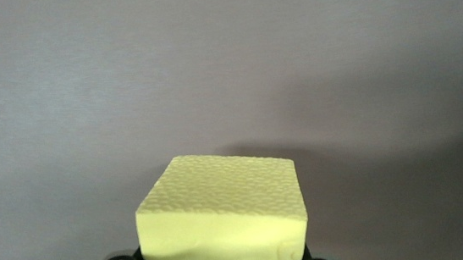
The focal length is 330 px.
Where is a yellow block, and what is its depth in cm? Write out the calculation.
Position in the image: (223, 219)
Endpoints: (139, 238), (304, 238)
Apparent span = 304 - 139 = 165 px
Real span ~ 5.8 cm
Distance = focal length * real span / apparent span = 330 * 5.8 / 165 = 11.6 cm
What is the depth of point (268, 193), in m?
0.130
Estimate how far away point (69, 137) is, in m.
0.209
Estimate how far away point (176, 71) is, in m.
0.201
